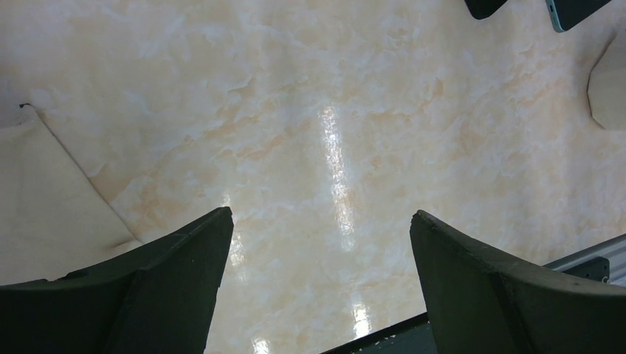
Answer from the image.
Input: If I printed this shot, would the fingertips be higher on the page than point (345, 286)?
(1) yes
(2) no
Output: 1
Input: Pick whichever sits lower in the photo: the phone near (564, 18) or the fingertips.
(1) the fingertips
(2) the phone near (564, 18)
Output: 1
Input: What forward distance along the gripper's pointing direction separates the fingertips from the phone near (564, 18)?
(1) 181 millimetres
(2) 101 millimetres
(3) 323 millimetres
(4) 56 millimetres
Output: 3
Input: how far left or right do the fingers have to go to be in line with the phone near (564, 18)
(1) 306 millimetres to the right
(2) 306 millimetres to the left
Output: 1
